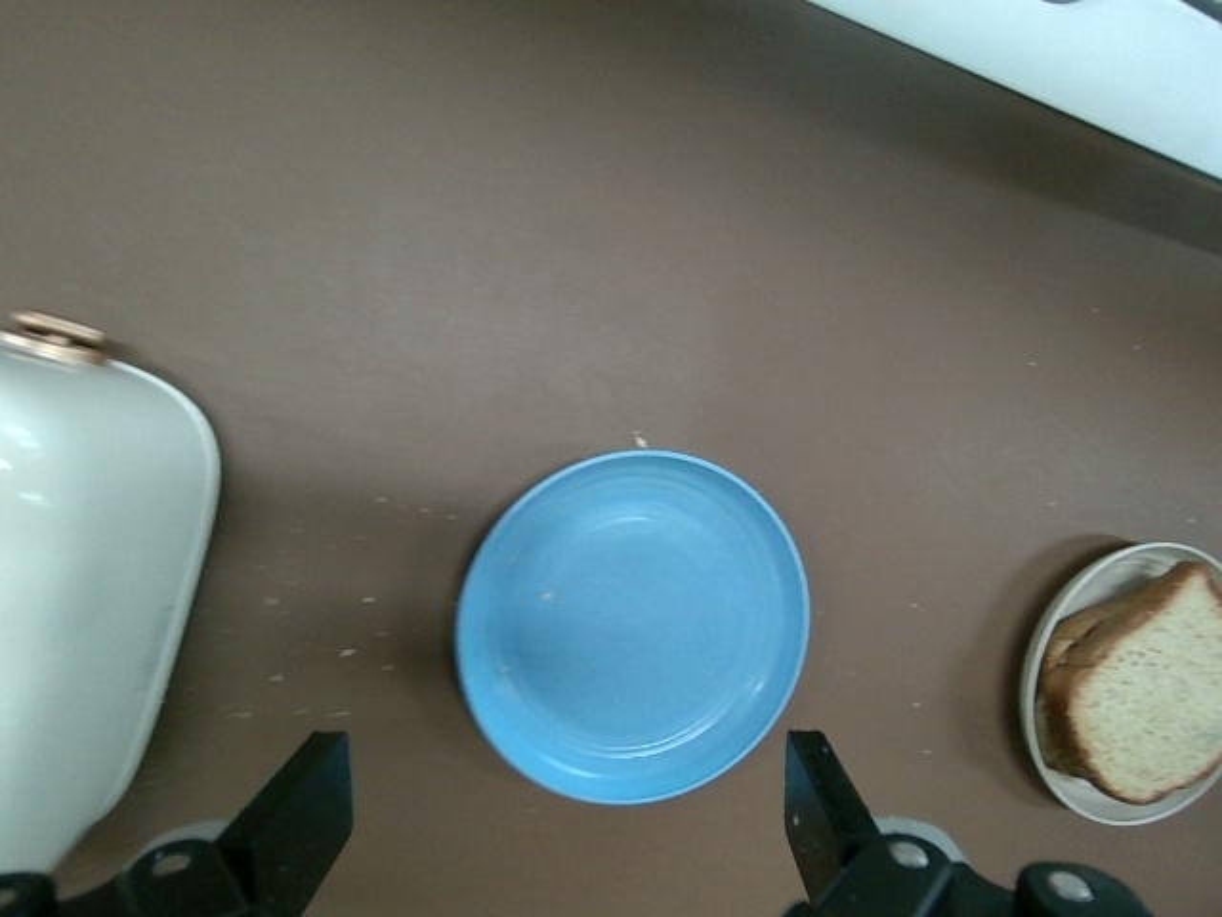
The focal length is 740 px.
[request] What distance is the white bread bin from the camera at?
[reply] 24.6 cm
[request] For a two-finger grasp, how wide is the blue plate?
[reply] 19.9 cm
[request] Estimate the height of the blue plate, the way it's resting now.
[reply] 2.4 cm
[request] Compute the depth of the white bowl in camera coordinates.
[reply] 50.9 cm
